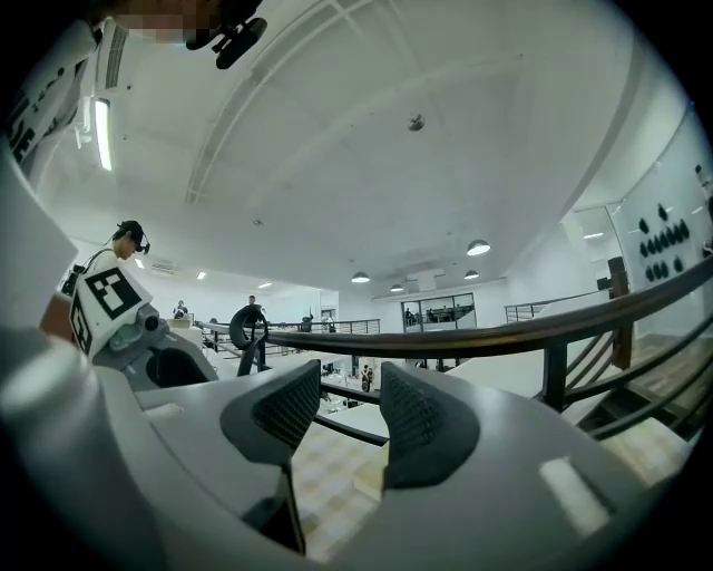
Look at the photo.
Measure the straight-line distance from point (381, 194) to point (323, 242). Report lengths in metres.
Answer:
It's about 1.999 m.
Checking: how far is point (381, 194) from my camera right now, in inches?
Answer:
Around 118.0 in.
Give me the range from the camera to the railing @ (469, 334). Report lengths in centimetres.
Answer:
Its depth is about 38.6 cm.
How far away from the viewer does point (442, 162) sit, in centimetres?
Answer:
Maybe 226.0 cm.
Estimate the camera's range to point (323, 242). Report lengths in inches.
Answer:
Estimated at 171.1 in.
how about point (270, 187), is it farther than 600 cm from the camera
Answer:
no
